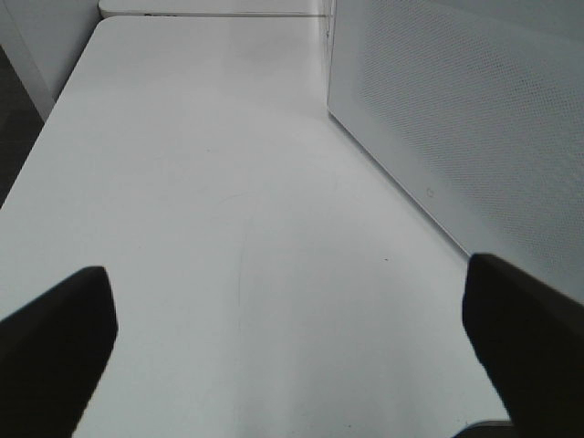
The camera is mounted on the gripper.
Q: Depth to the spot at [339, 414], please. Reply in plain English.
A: Looking through the camera, the spot at [339, 414] is about 33.8 centimeters away.
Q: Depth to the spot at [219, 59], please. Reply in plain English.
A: Looking through the camera, the spot at [219, 59] is about 63.9 centimeters away.
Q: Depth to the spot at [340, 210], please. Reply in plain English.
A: Looking through the camera, the spot at [340, 210] is about 46.4 centimeters away.
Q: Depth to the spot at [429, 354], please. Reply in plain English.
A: Looking through the camera, the spot at [429, 354] is about 36.7 centimeters away.
